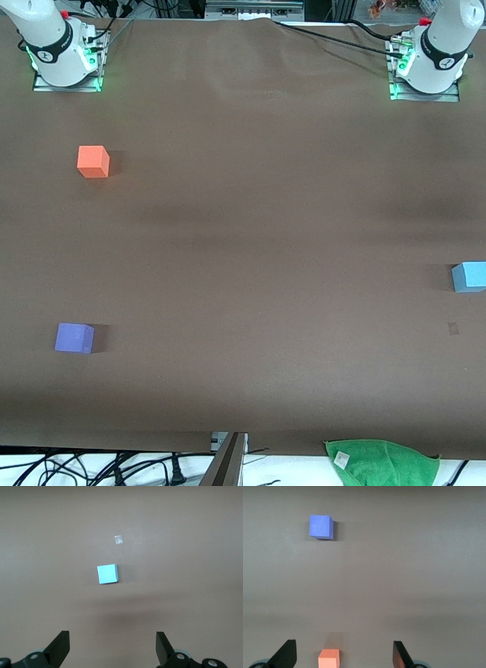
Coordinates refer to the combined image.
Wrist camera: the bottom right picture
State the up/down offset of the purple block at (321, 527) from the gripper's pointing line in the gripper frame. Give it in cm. 19.1 cm up
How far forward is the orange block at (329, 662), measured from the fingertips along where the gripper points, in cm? Around 35.5 cm
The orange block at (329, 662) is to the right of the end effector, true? Nope
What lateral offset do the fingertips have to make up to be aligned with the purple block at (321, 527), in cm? 9.2 cm left
